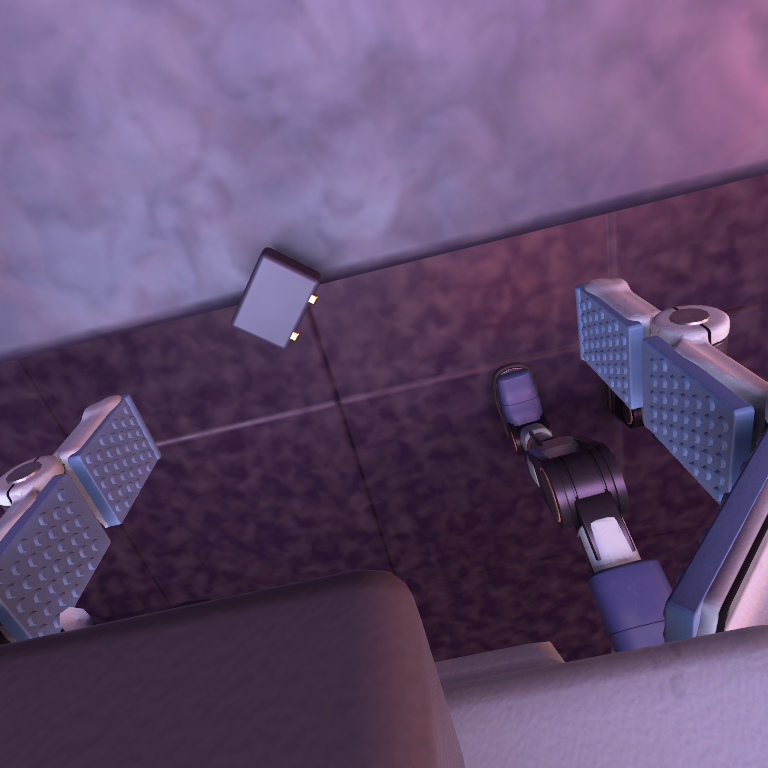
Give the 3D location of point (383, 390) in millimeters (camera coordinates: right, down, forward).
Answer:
(-1, 14, 1192)

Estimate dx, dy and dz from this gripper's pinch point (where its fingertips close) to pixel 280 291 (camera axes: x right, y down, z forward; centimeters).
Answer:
(-4.6, -4.6, 11.9)

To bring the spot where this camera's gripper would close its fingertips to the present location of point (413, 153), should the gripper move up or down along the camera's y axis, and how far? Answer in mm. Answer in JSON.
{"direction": "up", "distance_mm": 116}

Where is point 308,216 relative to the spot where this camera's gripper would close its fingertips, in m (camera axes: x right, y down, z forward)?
(-0.032, -0.087, 0.124)

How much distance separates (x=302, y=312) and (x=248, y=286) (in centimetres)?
3.1

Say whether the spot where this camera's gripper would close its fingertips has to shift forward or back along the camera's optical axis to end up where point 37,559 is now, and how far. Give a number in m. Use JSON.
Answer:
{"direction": "back", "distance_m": 0.053}

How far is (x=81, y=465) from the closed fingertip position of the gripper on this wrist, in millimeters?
79

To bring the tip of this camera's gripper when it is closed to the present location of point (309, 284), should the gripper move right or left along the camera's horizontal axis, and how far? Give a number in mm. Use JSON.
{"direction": "left", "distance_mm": 31}

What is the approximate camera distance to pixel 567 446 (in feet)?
2.819

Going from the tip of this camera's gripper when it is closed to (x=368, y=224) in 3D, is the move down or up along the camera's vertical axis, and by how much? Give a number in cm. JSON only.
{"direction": "up", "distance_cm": 8.4}

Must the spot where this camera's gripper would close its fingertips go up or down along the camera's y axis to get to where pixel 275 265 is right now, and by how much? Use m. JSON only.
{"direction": "up", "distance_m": 0.058}

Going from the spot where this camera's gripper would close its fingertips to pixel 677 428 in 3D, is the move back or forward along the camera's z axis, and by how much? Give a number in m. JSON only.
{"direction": "back", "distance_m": 0.052}

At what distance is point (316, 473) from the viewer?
128.6cm

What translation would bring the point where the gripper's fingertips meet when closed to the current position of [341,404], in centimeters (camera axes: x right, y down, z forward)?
(-8.4, 4.8, 103.1)

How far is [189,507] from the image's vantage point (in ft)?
4.313

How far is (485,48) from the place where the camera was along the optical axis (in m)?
0.264

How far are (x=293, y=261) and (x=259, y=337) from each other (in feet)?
0.149

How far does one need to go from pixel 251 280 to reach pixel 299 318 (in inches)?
1.25

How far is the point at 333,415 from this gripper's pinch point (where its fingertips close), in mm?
1050

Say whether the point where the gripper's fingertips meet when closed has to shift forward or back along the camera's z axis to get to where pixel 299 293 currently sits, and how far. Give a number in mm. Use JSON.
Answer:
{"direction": "forward", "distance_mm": 120}
